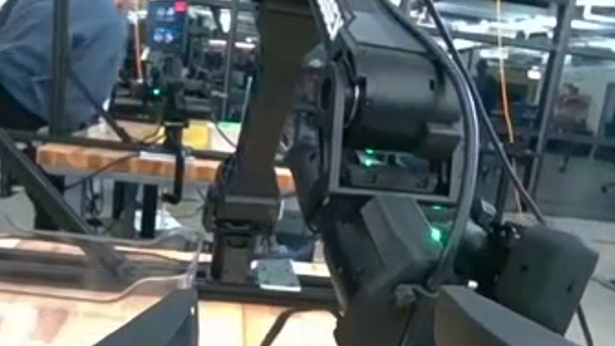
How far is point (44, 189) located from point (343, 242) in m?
0.478

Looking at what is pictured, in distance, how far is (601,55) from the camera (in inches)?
202.48

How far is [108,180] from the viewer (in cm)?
186.8

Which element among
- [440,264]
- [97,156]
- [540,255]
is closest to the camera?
[440,264]

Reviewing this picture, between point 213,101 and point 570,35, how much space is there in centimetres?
421.5

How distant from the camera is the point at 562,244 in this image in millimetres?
343

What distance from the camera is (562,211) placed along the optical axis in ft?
17.114

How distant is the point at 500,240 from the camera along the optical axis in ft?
1.262

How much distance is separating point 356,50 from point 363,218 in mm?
89

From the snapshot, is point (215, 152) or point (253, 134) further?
point (215, 152)

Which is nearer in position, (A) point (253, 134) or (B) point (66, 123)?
(A) point (253, 134)

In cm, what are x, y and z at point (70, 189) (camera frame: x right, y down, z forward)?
(-70.7, 4.9, 172.9)

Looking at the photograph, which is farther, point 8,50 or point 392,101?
point 8,50

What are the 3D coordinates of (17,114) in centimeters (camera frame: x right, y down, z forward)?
(-89.5, -18.0, 179.5)

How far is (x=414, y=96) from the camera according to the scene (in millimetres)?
320

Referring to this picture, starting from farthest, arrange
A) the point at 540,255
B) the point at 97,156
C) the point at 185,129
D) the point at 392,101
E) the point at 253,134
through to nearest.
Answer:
1. the point at 185,129
2. the point at 97,156
3. the point at 253,134
4. the point at 540,255
5. the point at 392,101

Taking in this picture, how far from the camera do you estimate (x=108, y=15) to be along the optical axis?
188.6 cm

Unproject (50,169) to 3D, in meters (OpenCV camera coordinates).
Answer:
(-0.746, -0.010, 1.684)

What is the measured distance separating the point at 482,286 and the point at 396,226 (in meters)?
0.120

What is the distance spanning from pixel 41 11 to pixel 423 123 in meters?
1.796

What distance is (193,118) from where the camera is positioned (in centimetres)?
178.2

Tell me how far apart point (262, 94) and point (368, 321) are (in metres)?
0.349

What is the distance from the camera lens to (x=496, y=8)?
4890 mm
